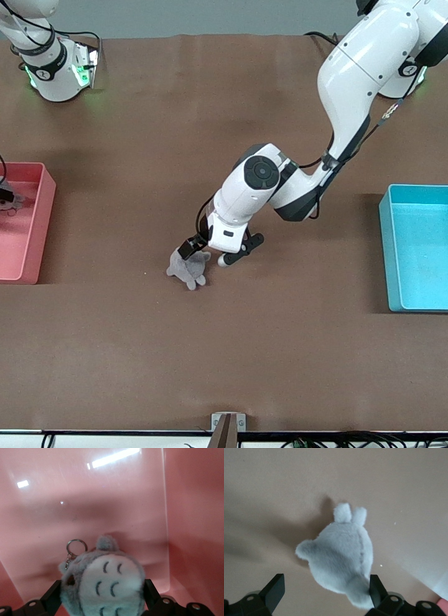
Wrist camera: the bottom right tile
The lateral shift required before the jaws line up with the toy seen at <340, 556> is 1.5 centimeters to the right.
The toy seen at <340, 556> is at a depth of 15.7 centimeters.
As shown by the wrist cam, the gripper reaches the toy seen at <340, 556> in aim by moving up.
